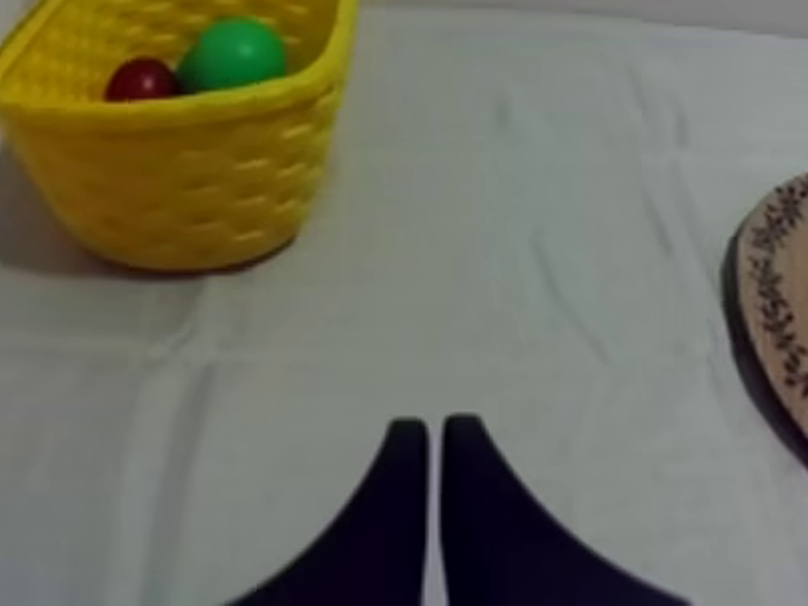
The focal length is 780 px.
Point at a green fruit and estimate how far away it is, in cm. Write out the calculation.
Position in the image: (237, 55)
Edge pixels: (179, 63), (283, 42)
Span in the image = sqrt((283 - 179)^2 + (63 - 42)^2) = 106 px
Actual span ≈ 6.5 cm
Depth = focal length * actual span / span in the image = 780 * 6.5 / 106 = 47.8 cm
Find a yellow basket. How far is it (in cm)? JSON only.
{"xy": [175, 177], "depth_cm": 31.9}
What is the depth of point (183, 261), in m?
0.359
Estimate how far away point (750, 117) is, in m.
0.514
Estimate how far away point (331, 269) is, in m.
0.385
